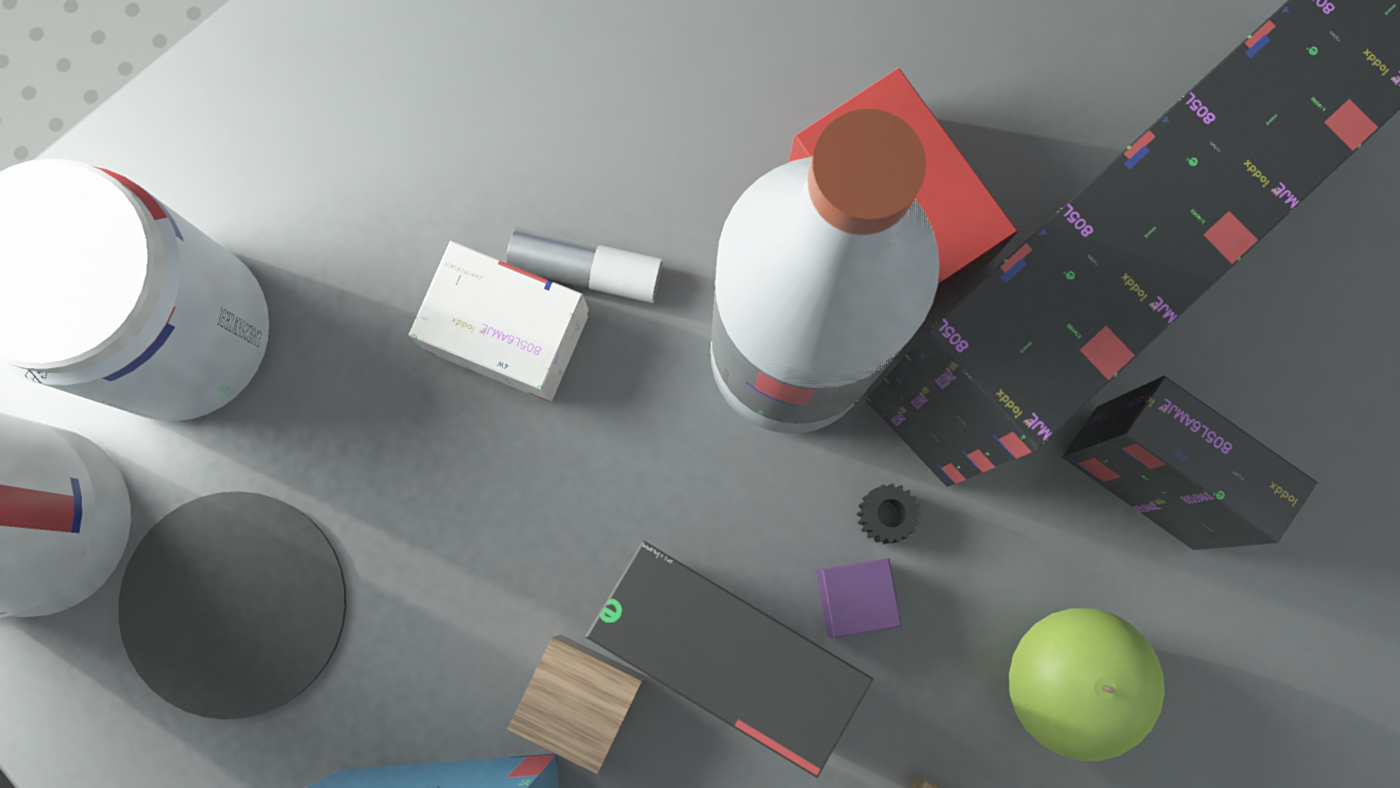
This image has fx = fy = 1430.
Find the difference in distance from the camera, the point at (482, 314) versus the bottle at (823, 275). Give it in millimetres. Answer in JSON.
Answer:
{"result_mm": 192}
The gear at (902, 506) — depth? Give it in millimetres. Answer in JSON.
Answer:
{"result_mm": 647}
Camera-to-box at (500, 321) range? Give it in millimetres. Answer in JSON.
Answer:
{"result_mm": 630}
